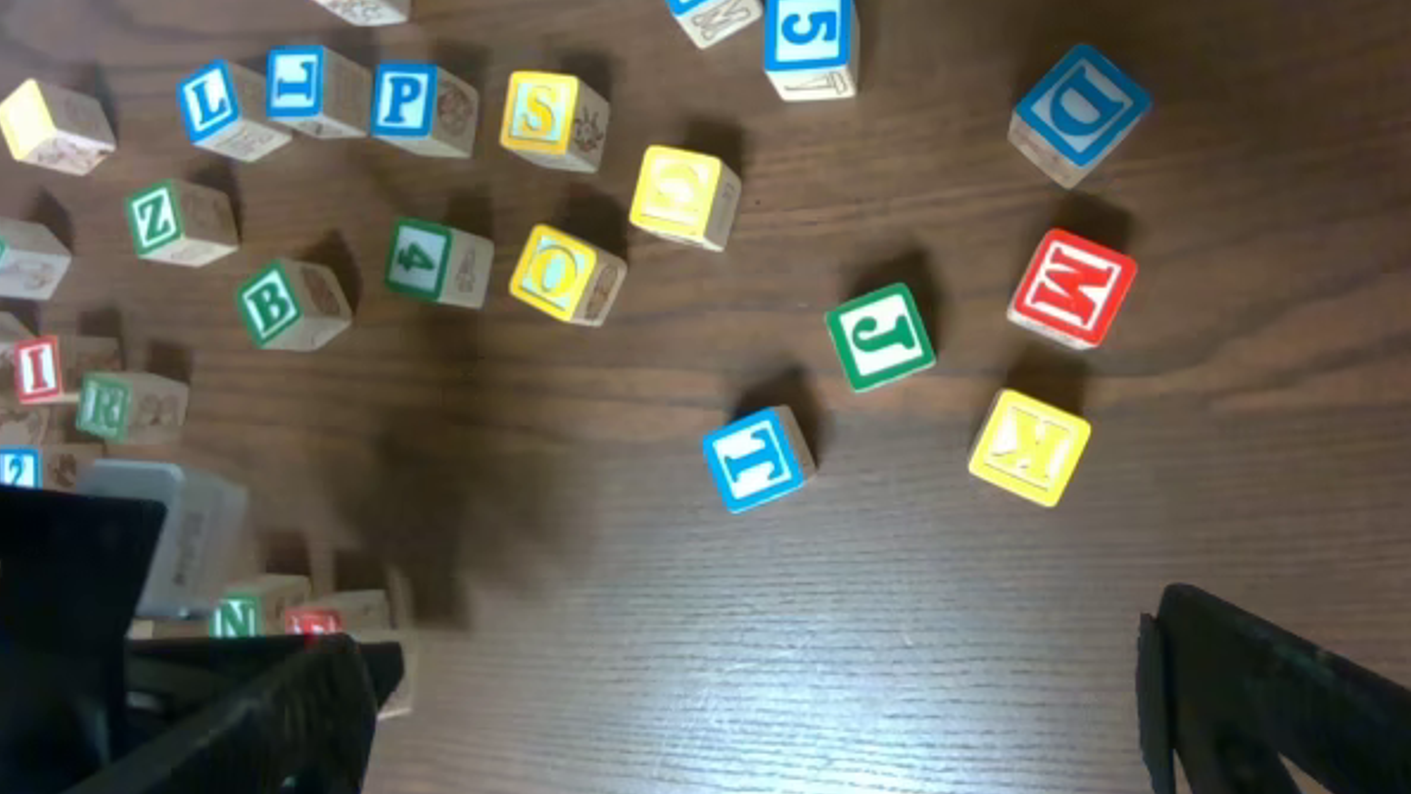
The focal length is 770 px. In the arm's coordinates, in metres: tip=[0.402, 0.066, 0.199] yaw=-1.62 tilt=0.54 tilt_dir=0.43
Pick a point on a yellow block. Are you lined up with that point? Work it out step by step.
Yellow block: at (559, 262)
Going straight down, the gripper lands at: (879, 508)
Offset right in the picture ≈ -0.118 m
Offset up in the picture ≈ 0.093 m
Picture right, in the arm's axes = (cos(yaw), sin(yaw)) = (cos(-1.62), sin(-1.62)) = (-0.049, -0.999)
Picture up, in the arm's axes = (-sin(yaw), cos(yaw)) = (0.999, -0.049)
Move = offset right × picture right + offset up × picture up = -0.118 × (-0.049, -0.999) + 0.093 × (0.999, -0.049) = (0.099, 0.113) m
Target = tip + move = (0.402, 0.066) + (0.099, 0.113) = (0.501, 0.179) m
Length of the move = √(0.099² + 0.113²) = 0.150 m
Lined up (within 0.02 m)? 0.150 ≥ 0.02, so no
